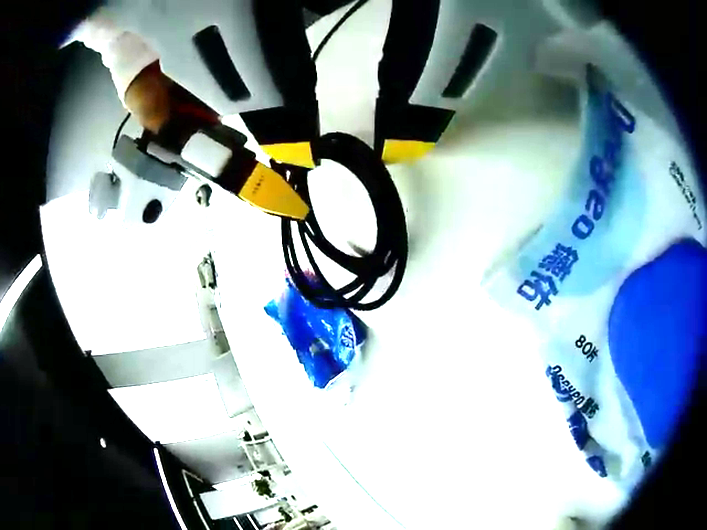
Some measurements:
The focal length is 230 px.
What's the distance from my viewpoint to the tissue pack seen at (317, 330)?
roughly 21.4 centimeters
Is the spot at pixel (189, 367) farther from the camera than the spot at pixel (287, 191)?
yes
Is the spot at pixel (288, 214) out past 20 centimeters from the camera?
no
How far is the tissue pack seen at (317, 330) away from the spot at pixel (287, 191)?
roughly 13.0 centimeters
